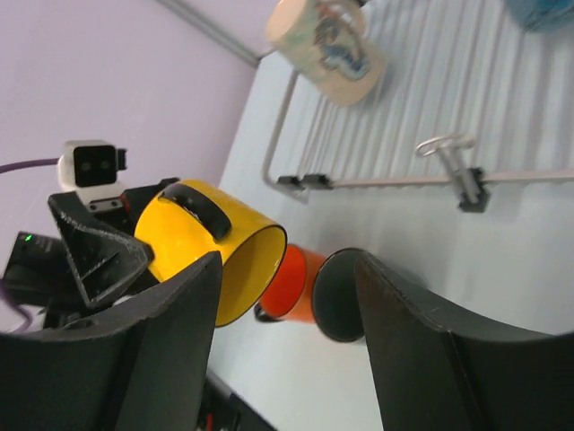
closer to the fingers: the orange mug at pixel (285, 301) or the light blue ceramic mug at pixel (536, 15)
orange mug
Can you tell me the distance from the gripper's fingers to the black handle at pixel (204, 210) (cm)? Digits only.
8.9
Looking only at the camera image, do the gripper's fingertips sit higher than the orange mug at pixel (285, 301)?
yes
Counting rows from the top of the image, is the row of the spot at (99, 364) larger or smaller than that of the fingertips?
larger
